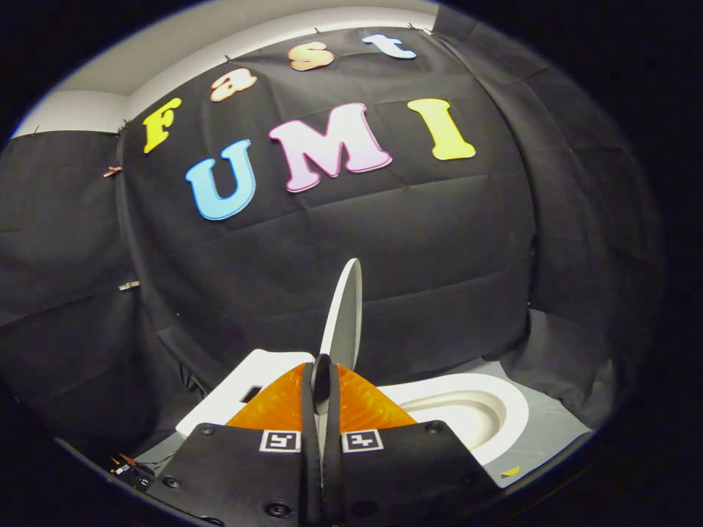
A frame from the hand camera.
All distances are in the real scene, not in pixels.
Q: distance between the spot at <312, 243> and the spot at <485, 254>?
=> Looks like 25.1 inches.
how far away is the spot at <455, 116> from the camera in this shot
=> It's 28.2 inches away.
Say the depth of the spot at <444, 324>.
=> Maybe 33.8 inches.
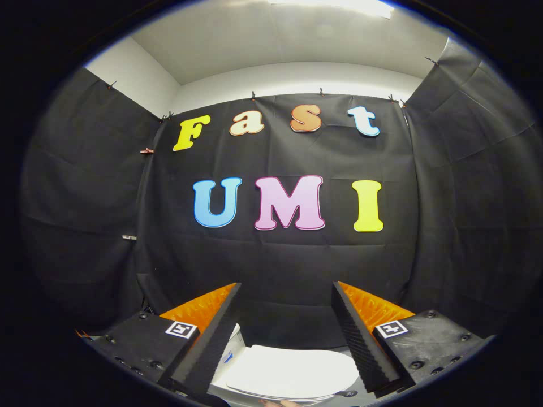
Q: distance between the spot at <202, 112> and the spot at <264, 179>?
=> Looks like 38.0 inches.
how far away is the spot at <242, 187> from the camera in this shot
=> It's 41.1 inches away.
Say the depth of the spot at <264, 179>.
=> Maybe 40.8 inches.
